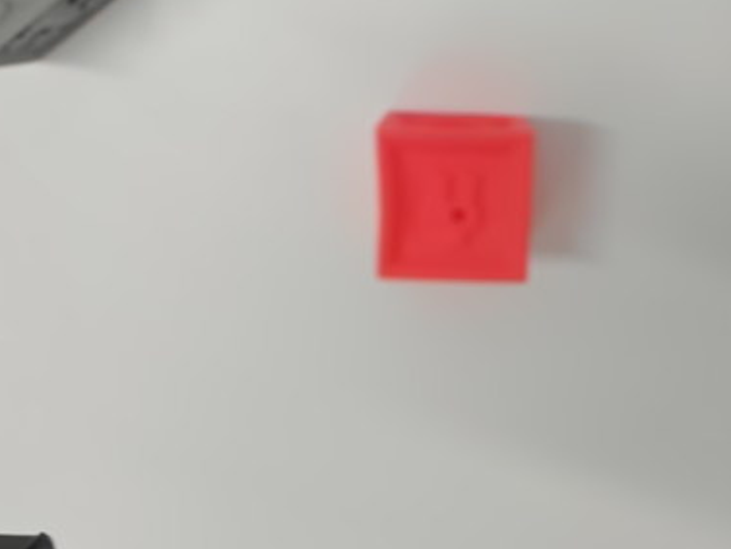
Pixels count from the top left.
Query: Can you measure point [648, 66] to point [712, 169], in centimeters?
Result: 4.8 cm
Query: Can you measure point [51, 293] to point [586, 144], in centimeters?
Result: 22.3 cm
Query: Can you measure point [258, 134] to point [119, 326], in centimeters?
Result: 9.9 cm
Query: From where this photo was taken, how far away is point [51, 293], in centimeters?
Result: 41.5 cm
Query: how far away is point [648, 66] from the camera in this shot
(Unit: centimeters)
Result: 36.7 cm
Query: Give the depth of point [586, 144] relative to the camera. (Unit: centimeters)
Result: 37.7 cm
